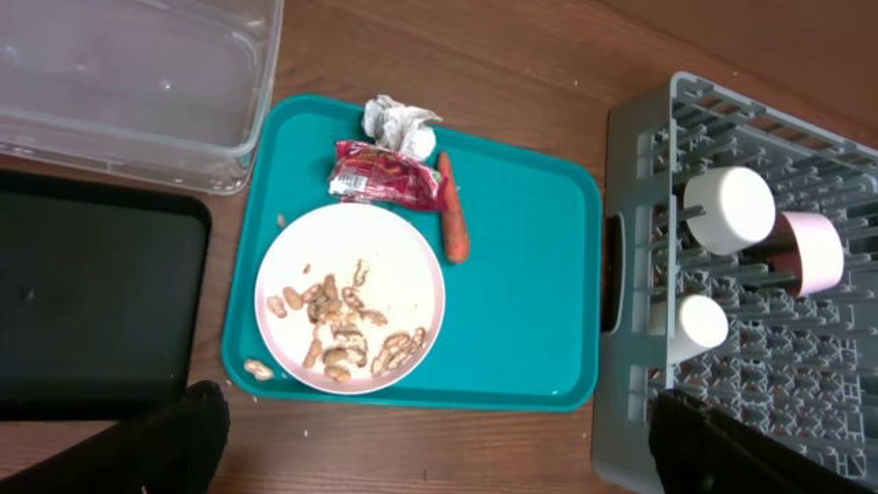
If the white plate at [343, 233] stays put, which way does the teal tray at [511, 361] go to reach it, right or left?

left

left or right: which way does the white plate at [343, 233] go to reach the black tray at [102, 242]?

left

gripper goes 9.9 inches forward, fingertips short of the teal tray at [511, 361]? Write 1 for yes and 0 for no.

1

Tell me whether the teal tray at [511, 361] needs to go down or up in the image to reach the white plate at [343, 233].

up

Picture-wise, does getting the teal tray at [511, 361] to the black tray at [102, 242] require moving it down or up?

up

